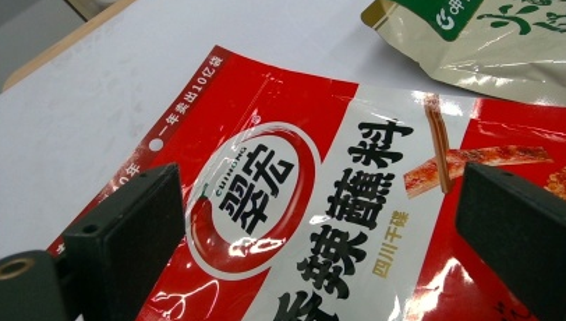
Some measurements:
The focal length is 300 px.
Is the spot at pixel <503, 300> farther from the camera than the red seasoning packet at <317, 200>, or is it the other way around? Reply in plain English.
Seen from the camera, of the spot at pixel <503, 300> and the red seasoning packet at <317, 200> the further one is the red seasoning packet at <317, 200>.
The beige-green packet at <505, 38> further away than the spot at pixel <406, 274>? Write 1 for yes and 0 for no.
1
What's the distance to the spot at pixel <424, 261> from the camera position? Round it. Reply in plain English.
The camera's distance to the spot at pixel <424, 261> comes out to 4 inches.
Please estimate how far the red seasoning packet at <317, 200> lies from the spot at pixel <406, 274>. Round it. Reply in plain English.
The distance from the red seasoning packet at <317, 200> to the spot at pixel <406, 274> is 2 inches.
20 inches: is the spot at pixel <261, 108> farther than that from the camera? Write 1 for yes and 0 for no.
0
What is the depth value of the spot at pixel <190, 205>? Round it. Reply in plain English.
Seen from the camera, the spot at pixel <190, 205> lies at a depth of 6 inches.
Need depth of the spot at pixel <331, 264> from the camera. Round it. Reply in plain English.
Relative to the camera, the spot at pixel <331, 264> sits at a depth of 5 inches.
Depth reading at the spot at pixel <268, 145>? Round it. Reply in plain English.
The camera is separated from the spot at pixel <268, 145> by 7 inches.
